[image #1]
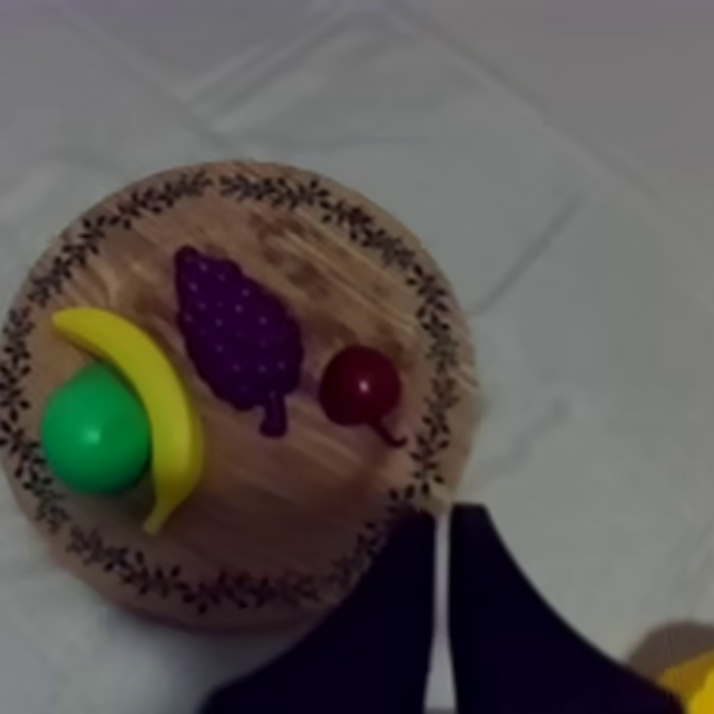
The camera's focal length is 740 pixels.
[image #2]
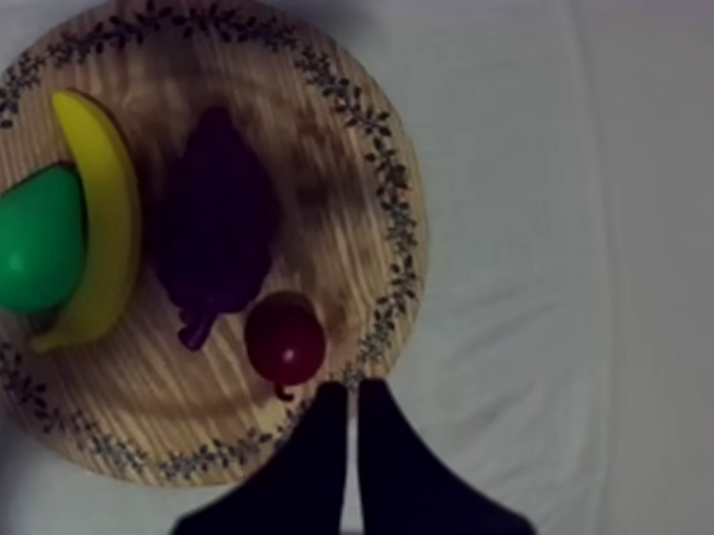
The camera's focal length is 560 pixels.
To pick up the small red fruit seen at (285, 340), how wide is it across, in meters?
0.046 metres
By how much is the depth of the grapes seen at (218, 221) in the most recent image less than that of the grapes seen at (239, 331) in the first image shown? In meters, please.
0.129 metres
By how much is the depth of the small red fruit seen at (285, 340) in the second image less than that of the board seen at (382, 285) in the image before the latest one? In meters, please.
0.173 metres
